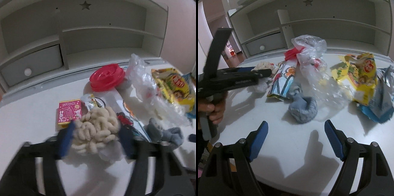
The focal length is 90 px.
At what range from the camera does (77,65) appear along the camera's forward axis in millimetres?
292

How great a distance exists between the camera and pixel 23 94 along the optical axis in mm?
205

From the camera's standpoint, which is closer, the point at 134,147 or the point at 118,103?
the point at 134,147

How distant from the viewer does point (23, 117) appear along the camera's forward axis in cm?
15.7

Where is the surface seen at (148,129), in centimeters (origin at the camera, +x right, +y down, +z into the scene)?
(8.7, 5.3, 13.4)

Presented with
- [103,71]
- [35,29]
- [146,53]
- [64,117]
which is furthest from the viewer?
[146,53]

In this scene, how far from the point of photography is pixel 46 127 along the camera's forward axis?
0.489 feet

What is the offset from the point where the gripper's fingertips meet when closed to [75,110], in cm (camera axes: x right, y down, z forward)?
(-3.3, -1.4, 2.5)

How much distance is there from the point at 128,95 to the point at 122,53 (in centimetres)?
25.8

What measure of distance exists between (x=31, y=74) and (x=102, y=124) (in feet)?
0.911

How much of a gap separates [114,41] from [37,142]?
501 mm

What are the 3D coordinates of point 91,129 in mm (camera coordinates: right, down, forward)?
(-7, 35, 99)

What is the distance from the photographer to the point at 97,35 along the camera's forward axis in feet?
1.156

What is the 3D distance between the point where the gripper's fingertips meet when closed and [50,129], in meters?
0.087

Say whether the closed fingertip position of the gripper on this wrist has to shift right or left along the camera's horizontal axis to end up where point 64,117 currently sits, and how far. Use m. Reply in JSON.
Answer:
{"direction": "left", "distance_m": 0.050}

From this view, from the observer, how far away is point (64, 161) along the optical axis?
11.2 centimetres

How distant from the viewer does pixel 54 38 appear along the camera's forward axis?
0.726 feet

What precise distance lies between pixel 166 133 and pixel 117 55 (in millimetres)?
344

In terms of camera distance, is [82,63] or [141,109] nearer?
[141,109]

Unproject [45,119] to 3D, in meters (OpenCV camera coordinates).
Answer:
(-0.103, 0.042, 0.161)

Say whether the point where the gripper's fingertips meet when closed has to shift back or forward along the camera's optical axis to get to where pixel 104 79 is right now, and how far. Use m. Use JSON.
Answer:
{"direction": "forward", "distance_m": 0.046}

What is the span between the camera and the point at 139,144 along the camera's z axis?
0.064m

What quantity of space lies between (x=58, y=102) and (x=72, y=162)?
128 mm

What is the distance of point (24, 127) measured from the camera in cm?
14.2

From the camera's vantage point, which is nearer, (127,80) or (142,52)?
(127,80)

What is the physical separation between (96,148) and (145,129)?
101 millimetres

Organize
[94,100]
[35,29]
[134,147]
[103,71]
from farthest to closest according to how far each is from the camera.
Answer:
[35,29], [103,71], [94,100], [134,147]
